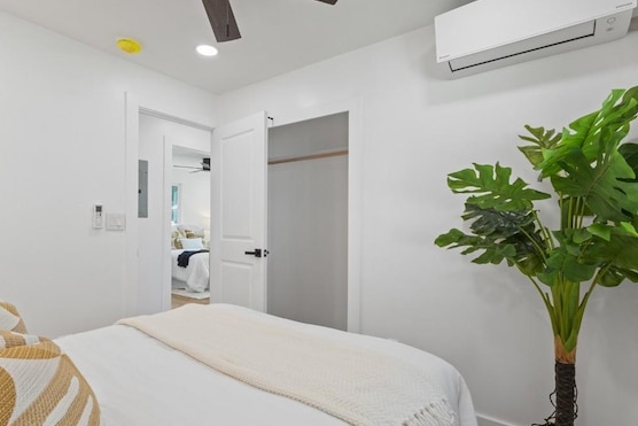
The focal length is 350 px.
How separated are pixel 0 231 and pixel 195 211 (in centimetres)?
539

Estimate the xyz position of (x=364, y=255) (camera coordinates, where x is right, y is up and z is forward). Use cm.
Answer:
(32, -31, 256)

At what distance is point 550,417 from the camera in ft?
5.63

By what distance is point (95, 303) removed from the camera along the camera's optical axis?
248cm

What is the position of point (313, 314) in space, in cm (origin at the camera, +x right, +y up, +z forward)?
(-6, -106, 366)

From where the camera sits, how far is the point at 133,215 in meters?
2.74

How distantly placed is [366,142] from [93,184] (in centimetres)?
201

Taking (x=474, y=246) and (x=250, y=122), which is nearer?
(x=474, y=246)

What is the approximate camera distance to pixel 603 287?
179 cm

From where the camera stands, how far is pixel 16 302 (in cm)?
210

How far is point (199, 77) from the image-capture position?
3093 millimetres

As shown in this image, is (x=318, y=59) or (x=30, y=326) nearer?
(x=30, y=326)

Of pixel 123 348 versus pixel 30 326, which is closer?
pixel 123 348

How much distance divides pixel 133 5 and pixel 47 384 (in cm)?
222

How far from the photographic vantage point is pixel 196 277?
17.8 feet

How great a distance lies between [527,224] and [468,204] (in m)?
0.27

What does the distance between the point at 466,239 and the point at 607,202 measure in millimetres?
602

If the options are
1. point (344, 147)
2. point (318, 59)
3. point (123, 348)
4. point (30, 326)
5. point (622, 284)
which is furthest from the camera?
point (344, 147)

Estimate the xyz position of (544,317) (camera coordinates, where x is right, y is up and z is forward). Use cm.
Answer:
(121, -56, 193)

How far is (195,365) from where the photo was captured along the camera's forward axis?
1.26m

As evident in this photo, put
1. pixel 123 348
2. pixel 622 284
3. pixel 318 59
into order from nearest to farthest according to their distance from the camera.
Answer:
pixel 123 348
pixel 622 284
pixel 318 59

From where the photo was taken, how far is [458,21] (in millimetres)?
1978

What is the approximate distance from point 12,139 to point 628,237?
3.13 m
